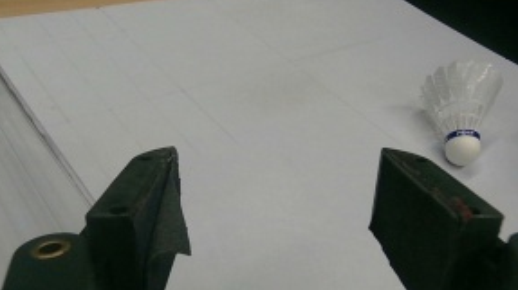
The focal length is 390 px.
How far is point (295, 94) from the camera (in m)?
0.340
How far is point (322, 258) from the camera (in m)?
0.227
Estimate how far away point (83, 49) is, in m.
0.325
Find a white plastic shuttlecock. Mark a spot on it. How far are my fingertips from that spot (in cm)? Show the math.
Where the fingertips would meet: at (276, 187), depth ≈ 10.8 cm
White plastic shuttlecock: at (461, 89), depth ≈ 30.8 cm
Ahead = object depth - fingertip depth = 30.8 - 10.8 = 20.0 cm
Right of the fingertips ≈ 15.5 cm
Down from the fingertips ≈ -8.6 cm
Straight-line distance = √(ahead² + right² + down²) = √(20.0² + 15.5² + (-8.6)²) = 26.7 cm
